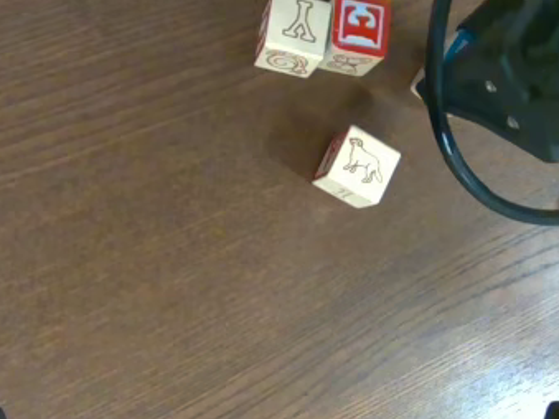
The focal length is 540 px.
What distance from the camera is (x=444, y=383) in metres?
0.30

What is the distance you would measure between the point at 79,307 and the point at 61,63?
0.12m

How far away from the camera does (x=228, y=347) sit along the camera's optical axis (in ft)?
0.91

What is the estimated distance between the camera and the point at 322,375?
28.8 cm

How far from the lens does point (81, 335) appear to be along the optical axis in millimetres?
262

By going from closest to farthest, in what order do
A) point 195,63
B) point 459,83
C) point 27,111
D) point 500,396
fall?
point 459,83
point 27,111
point 195,63
point 500,396

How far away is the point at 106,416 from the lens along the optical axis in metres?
0.26

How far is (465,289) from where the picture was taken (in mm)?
312

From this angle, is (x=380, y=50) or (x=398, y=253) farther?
(x=398, y=253)

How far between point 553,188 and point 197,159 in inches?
8.58

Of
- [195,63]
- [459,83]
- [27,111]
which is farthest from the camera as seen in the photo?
[195,63]

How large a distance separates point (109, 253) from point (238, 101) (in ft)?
0.34

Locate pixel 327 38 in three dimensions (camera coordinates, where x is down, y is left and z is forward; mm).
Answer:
(-86, -24, 277)

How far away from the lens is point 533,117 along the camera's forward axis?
0.723 ft

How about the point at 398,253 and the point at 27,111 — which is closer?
the point at 27,111

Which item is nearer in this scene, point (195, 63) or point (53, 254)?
point (53, 254)

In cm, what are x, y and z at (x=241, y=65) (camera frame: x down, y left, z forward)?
(-7.7, 2.0, 29.3)

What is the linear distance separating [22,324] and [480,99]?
0.787 feet

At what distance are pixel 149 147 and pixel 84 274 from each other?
72 mm

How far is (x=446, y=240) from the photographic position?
31.1 centimetres

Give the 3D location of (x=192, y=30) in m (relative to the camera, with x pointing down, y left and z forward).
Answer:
(-0.094, 0.046, 0.288)

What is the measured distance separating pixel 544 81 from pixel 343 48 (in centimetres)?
10.4

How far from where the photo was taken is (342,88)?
0.30 meters
